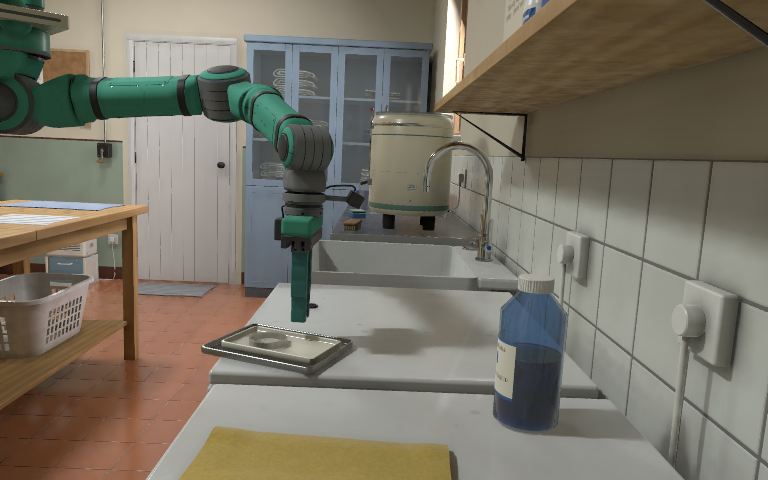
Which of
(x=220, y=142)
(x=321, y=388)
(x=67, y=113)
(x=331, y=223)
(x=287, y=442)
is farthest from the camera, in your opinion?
(x=220, y=142)

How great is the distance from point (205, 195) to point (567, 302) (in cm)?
427.7

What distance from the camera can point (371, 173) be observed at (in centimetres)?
235.7

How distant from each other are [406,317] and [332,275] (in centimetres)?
41.2

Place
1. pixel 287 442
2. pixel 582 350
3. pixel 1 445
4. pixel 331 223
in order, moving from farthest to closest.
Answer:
pixel 331 223 → pixel 1 445 → pixel 582 350 → pixel 287 442

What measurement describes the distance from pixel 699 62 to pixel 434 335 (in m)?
0.60

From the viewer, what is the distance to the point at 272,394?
78.3 cm

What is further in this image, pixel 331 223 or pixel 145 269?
pixel 145 269

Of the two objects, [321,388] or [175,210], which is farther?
[175,210]

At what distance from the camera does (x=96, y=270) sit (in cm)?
492.7

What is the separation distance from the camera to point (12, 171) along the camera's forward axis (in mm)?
4957

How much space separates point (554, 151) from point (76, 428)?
86.80 inches

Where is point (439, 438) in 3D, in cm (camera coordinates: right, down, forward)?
(6.4, 22.9, 68.2)

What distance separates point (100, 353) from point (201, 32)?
2772 mm

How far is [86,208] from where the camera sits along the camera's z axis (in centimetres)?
288.9

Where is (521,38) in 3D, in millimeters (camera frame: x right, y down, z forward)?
(151, -222, 649)

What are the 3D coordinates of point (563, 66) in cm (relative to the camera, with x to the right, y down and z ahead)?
(23.9, -23.1, 78.5)

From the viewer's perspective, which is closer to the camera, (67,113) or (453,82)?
(67,113)

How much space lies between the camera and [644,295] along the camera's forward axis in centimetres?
85.4

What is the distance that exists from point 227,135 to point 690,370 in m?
4.64

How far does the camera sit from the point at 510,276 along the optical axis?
1597mm

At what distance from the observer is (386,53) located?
172.71 inches

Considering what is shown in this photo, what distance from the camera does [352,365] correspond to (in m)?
0.90
